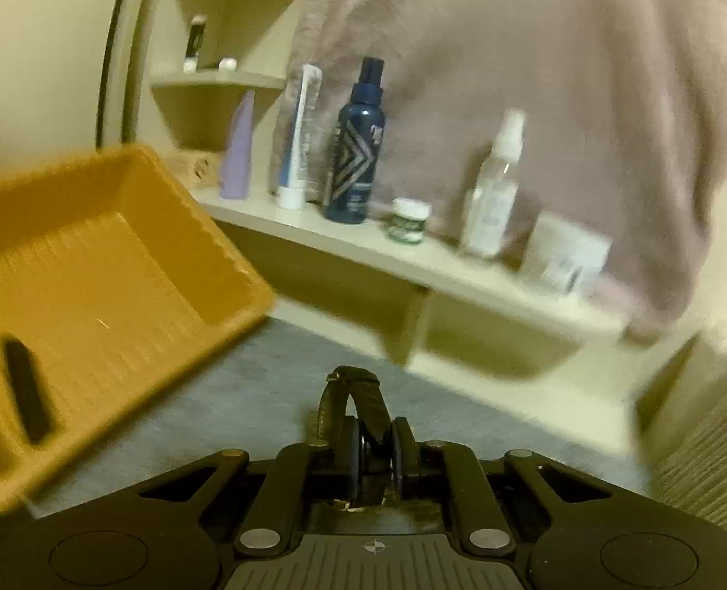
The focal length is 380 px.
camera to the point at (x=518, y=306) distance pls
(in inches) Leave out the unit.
10.3

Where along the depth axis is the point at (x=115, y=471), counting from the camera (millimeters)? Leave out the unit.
175

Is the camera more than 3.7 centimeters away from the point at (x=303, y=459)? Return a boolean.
true

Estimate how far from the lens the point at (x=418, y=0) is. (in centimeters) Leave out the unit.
28.2

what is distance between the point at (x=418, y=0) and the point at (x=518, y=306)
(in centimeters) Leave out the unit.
28.6

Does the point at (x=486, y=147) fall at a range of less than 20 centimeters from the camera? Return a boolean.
false

